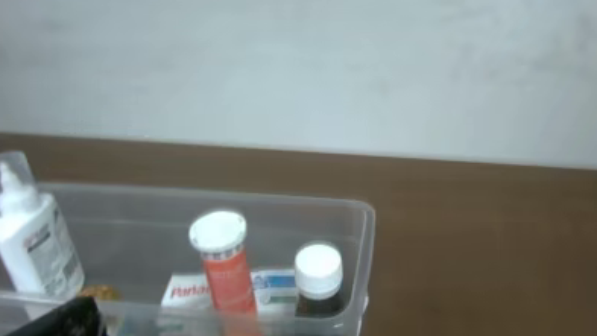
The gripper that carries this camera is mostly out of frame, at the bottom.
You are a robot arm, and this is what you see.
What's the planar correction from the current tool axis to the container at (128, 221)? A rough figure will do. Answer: Left 19 centimetres and down 17 centimetres.
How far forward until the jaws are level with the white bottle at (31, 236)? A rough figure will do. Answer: 25 centimetres.
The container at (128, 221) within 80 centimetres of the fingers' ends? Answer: Yes.
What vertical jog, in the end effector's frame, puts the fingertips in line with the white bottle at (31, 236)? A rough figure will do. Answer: Down 16 centimetres.
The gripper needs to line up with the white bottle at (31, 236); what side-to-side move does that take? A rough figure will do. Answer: Left 24 centimetres.
